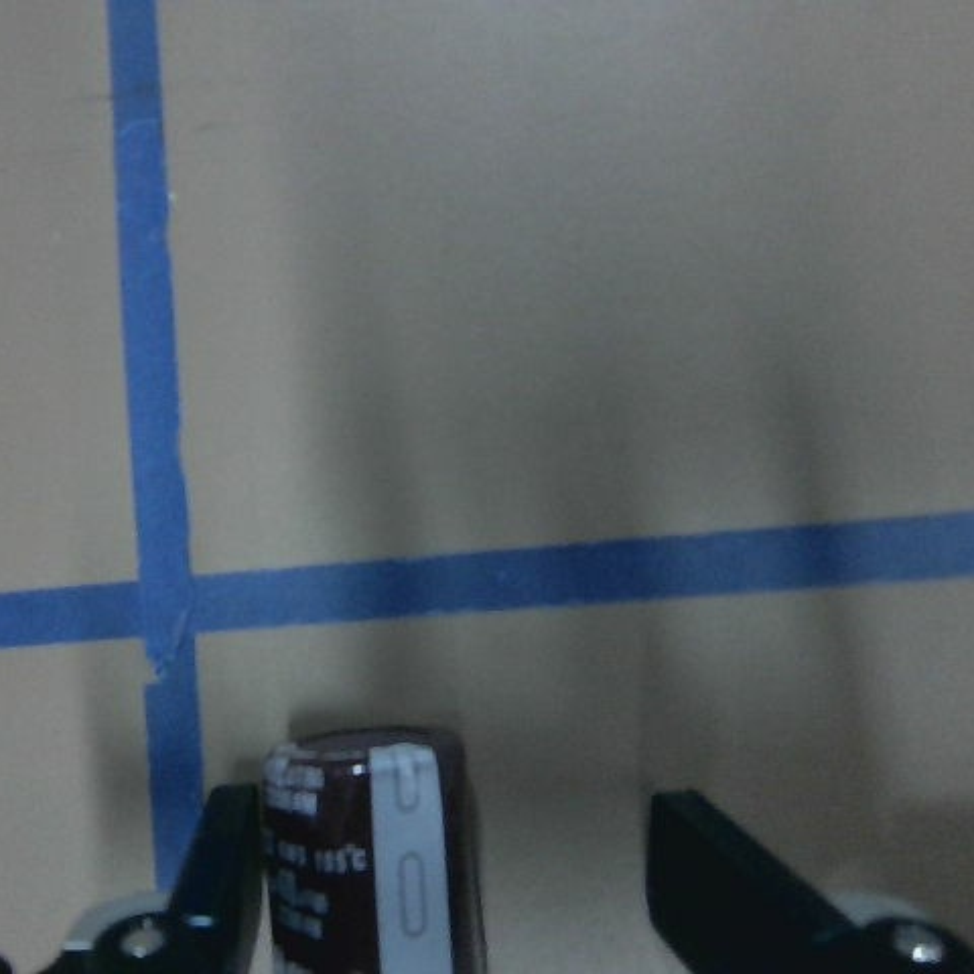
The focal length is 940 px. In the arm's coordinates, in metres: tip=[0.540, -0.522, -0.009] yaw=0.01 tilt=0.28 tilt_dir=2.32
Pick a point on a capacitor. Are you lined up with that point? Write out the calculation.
Capacitor: at (366, 810)
Spot straight below the gripper: (451, 827)
Offset right in the picture ≈ -0.006 m
Offset up in the picture ≈ 0.012 m
Picture right, in the arm's axes = (cos(yaw), sin(yaw)) = (cos(0.01), sin(0.01)) = (1.000, 0.010)
Picture up, in the arm's axes = (-sin(yaw), cos(yaw)) = (-0.010, 1.000)
Move = offset right × picture right + offset up × picture up = -0.006 × (1.000, 0.010) + 0.012 × (-0.010, 1.000) = (-0.006, 0.012) m
Target = tip + move = (0.540, -0.522) + (-0.006, 0.012) = (0.534, -0.510) m
Length of the move = √((-0.006)² + 0.012²) = 0.013 m
Lined up (within 0.02 m)? 0.013 < 0.02, so yes
